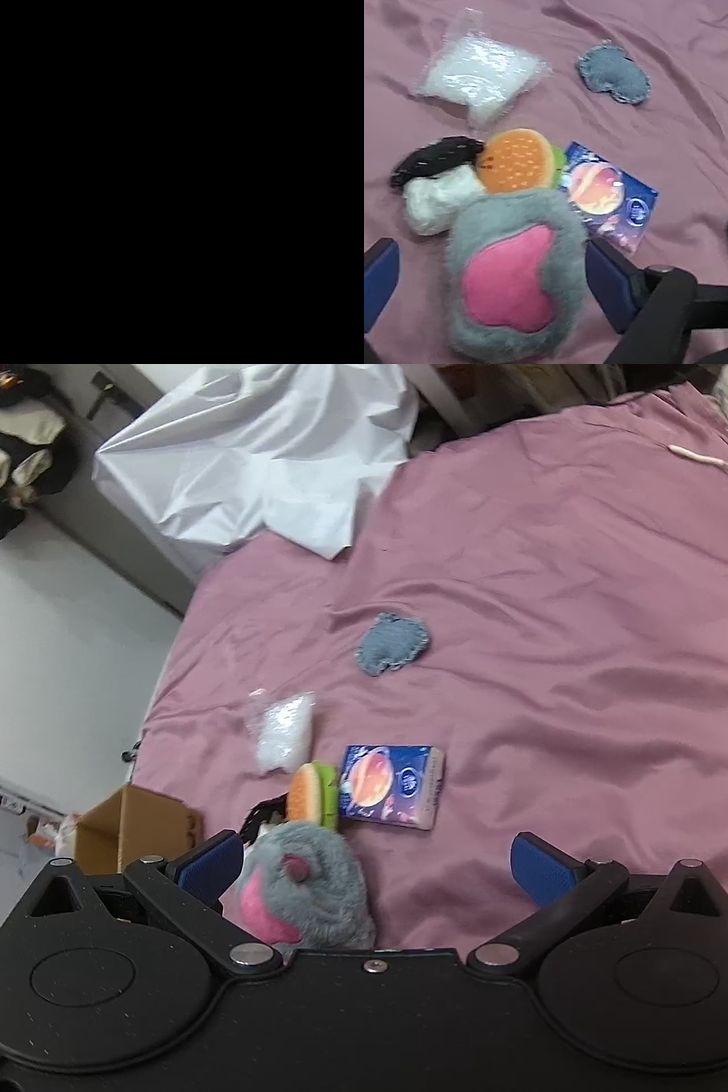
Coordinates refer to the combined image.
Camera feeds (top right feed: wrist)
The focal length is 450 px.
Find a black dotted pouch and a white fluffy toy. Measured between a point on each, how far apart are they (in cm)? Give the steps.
Black dotted pouch: pixel (433, 157), depth ≈ 24.3 cm
White fluffy toy: pixel (439, 199), depth ≈ 23.0 cm
Gap in the image plane ≈ 2.2 cm
Depth gap = 24.3 − 23.0 = 1.3 cm
Straight-line distance = √(gap in the image plane² + depth gap²) = √(2.2² + 1.3²) = 2.6 cm
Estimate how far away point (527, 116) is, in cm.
31.4
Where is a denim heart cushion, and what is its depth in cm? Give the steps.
Location: (613, 76)
Edges: (588, 50), (638, 104)
Size in the image = √((638 − 588)² + (104 − 50)²) = 74 px
Actual size ≈ 5.9 cm
Distance = focal length × actual size ÷ size in the image = 450 × 5.9 ÷ 74 = 35.9 cm
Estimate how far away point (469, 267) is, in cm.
18.6
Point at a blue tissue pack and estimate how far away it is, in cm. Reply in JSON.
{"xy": [610, 199], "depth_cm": 26.8}
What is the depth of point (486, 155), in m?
0.267
